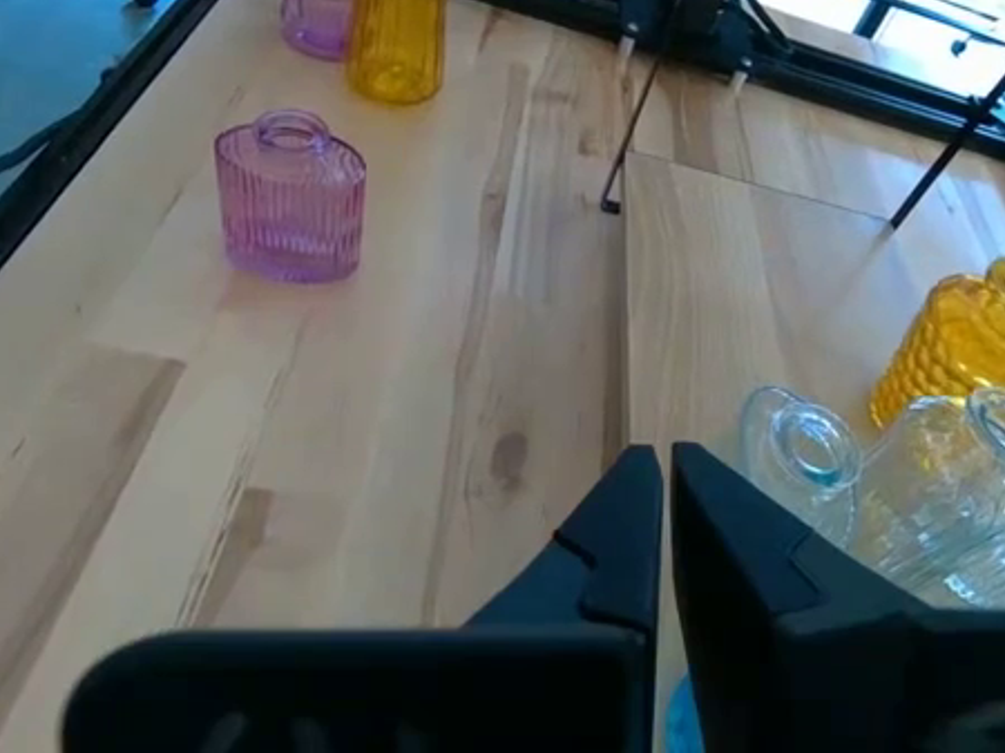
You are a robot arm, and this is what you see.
Sorting the image centre and the small amber vase at (986, 340) by x ascending, which comes first, the object or the centre?
Answer: The centre
If a laser dot intended for the small amber vase at (986, 340) fell on the ribbed pink vase at (291, 168), would the dot be off to the left or right of where it should be?
Answer: Left
